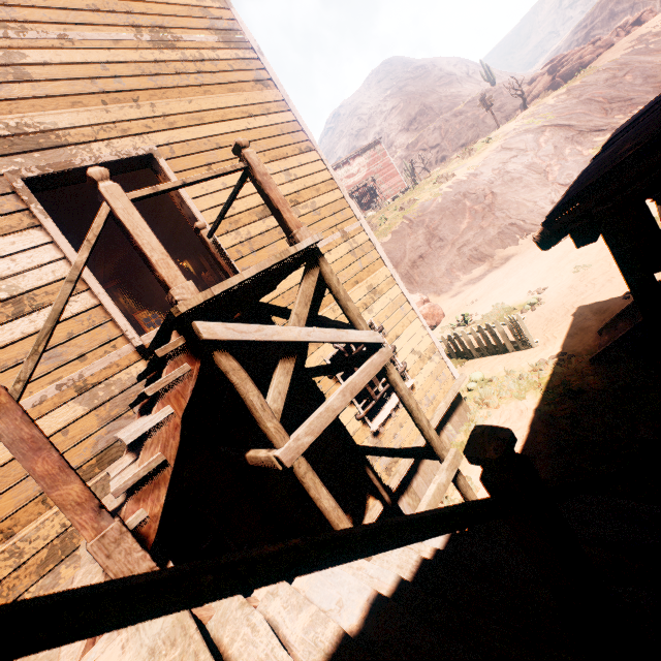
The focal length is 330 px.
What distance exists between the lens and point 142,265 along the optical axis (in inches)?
522

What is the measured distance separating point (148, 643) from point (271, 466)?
1273 mm

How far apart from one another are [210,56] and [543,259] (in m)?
14.3

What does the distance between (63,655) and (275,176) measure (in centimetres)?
612

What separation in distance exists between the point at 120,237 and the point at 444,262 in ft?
55.2

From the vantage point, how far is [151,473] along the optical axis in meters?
2.26

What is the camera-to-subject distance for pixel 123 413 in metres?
3.77

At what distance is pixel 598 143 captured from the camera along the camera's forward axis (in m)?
19.9

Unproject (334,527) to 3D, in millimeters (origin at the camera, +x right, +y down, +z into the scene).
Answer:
(31, 1660, 2789)

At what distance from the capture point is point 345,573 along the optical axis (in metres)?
2.06

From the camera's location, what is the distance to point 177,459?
3951mm

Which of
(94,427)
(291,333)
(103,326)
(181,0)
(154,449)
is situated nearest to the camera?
(154,449)

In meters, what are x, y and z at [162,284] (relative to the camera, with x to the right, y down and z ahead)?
(-1.30, -0.35, 2.55)

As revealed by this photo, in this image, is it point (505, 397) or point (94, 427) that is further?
point (505, 397)

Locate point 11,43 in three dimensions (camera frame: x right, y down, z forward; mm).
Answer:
(-3894, -3503, 4039)

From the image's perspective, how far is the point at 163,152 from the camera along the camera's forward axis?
4801 mm

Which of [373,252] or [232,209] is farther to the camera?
[373,252]

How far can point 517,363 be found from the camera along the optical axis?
845 centimetres

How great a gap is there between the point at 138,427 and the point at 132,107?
15.7 ft

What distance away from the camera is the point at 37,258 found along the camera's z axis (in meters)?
3.67

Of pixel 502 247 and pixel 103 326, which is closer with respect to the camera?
pixel 103 326

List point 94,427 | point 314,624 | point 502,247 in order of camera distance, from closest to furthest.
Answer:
point 314,624 → point 94,427 → point 502,247

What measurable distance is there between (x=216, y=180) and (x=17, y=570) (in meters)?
5.16
